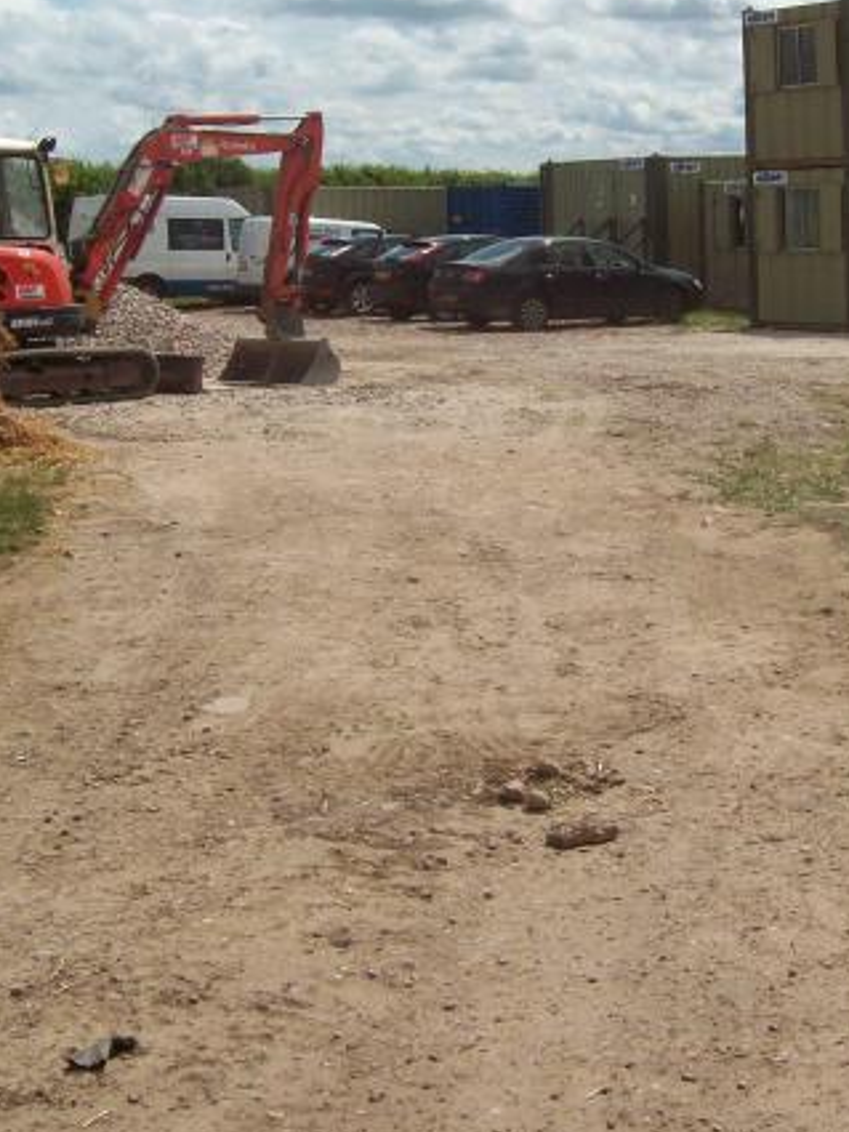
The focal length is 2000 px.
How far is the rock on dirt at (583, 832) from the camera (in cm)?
623.8
